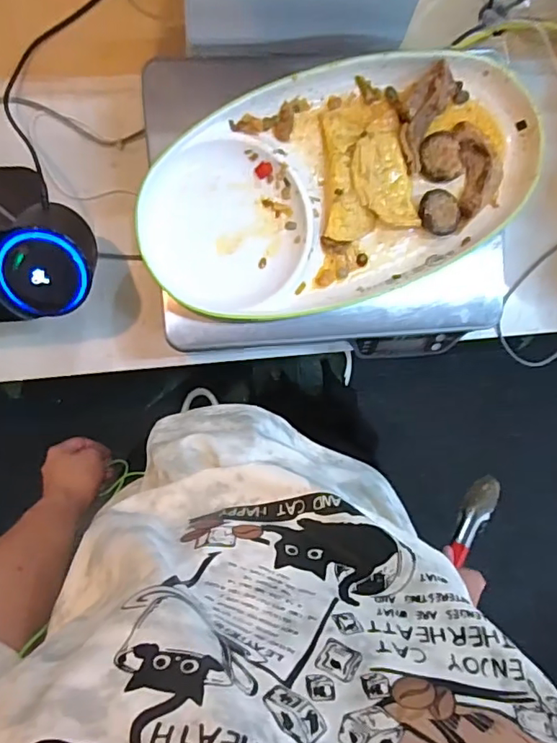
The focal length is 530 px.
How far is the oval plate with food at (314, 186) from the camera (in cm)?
48.0
